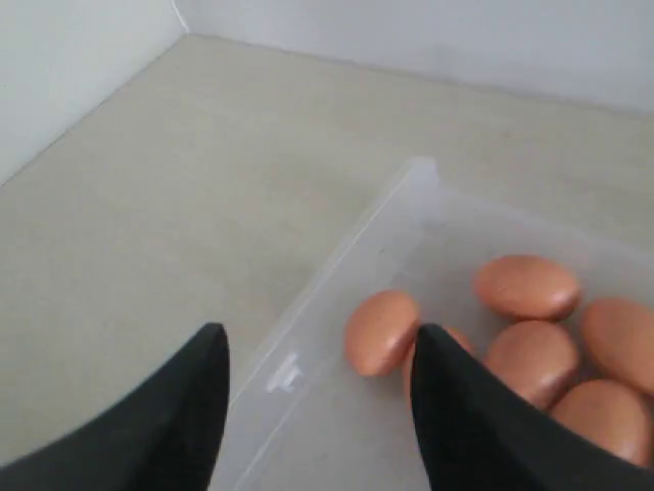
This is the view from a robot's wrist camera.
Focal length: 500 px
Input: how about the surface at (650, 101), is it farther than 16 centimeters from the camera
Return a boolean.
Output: true
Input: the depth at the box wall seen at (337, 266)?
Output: 33.7 centimeters
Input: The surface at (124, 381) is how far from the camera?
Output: 40.4 centimeters
